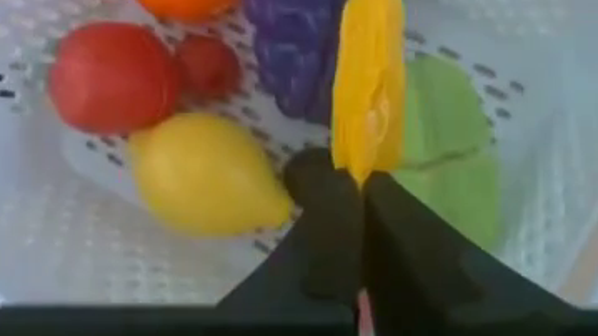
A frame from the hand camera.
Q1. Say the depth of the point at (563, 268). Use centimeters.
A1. Close to 13.7 centimeters.

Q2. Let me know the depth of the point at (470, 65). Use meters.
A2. That's 0.200 meters.

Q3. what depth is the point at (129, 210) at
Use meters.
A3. The point at (129, 210) sits about 0.224 meters away.

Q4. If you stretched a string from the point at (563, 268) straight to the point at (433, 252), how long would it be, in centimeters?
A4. Looks like 8.1 centimeters.

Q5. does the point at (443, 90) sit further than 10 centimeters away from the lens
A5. Yes

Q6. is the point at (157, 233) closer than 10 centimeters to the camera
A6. No

